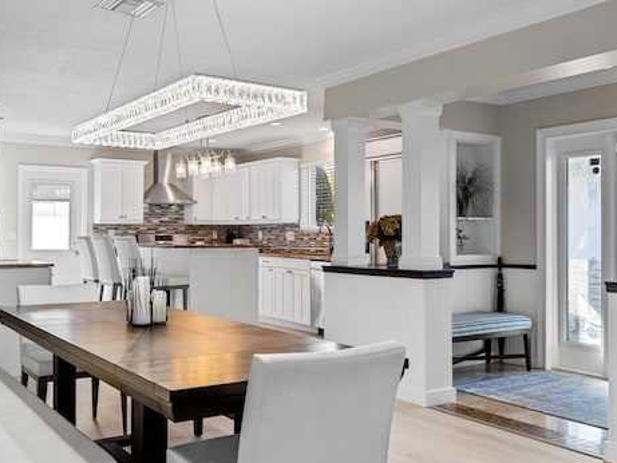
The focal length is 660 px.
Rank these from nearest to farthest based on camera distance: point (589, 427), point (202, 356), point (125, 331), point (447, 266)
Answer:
point (202, 356)
point (125, 331)
point (589, 427)
point (447, 266)

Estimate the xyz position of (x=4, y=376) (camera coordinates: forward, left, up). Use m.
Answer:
(2.92, 1.38, -0.66)

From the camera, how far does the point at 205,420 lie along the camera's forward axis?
3.93 metres

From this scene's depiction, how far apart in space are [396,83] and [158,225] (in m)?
5.80

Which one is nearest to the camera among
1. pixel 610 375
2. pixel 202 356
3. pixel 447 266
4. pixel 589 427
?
pixel 202 356

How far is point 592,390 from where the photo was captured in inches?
196

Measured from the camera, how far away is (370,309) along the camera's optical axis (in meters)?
4.91

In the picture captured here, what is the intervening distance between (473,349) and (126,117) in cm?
384

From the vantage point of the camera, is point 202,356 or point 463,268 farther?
point 463,268

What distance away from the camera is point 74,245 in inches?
343

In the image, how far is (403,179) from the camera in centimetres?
468

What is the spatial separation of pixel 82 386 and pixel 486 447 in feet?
9.51

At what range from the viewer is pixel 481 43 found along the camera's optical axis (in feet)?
13.4

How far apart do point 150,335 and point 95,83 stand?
11.5 feet

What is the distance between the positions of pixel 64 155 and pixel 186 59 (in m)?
4.55

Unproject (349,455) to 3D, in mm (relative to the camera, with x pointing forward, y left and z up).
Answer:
(1875, -117, -637)

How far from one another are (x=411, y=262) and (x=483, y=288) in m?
1.67

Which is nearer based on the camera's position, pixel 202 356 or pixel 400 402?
pixel 202 356

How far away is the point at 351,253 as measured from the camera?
520 cm

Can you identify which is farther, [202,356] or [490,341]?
[490,341]

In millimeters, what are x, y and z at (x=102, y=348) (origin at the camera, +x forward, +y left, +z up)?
(2345, 748, -425)

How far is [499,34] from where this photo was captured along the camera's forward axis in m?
3.95

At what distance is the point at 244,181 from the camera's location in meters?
9.31
